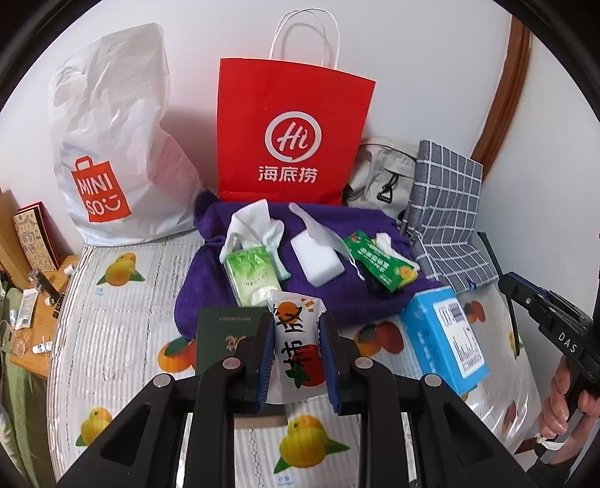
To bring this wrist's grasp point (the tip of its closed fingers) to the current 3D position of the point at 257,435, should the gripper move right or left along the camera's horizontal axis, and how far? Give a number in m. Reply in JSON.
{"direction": "left", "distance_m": 0.041}

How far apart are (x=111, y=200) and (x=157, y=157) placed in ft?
0.278

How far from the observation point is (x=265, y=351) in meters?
0.088

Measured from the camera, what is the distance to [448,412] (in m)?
0.048

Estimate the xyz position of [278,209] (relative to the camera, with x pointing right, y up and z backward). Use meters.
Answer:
(-0.031, 0.088, -0.388)

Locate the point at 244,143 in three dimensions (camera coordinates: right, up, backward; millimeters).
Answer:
(-76, 172, -304)

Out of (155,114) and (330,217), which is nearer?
(155,114)

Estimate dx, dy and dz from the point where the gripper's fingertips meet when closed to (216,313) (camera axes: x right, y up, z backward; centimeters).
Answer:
(-7.8, -1.7, -8.3)

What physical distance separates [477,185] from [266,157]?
0.504 metres

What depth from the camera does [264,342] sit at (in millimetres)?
90

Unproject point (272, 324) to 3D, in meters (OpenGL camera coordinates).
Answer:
(-0.012, -0.032, -0.111)

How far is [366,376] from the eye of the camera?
67mm

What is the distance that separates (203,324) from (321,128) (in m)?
0.306

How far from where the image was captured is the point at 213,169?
422mm

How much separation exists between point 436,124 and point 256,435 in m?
0.711

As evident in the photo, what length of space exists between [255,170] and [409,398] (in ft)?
1.160

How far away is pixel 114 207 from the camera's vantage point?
0.231 meters

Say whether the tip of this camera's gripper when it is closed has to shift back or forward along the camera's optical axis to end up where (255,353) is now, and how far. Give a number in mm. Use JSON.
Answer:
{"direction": "back", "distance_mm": 50}

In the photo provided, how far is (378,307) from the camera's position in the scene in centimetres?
28.6

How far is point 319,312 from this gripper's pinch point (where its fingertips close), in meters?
0.015

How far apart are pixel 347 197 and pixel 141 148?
0.390 metres

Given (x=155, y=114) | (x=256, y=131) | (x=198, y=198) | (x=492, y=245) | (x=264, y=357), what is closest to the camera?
(x=264, y=357)

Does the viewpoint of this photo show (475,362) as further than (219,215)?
No

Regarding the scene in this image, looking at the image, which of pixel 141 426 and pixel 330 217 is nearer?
pixel 141 426

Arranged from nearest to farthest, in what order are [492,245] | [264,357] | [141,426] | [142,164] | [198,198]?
[141,426] < [264,357] < [142,164] < [198,198] < [492,245]

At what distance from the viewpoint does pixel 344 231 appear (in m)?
0.419

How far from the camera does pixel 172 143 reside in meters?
0.258
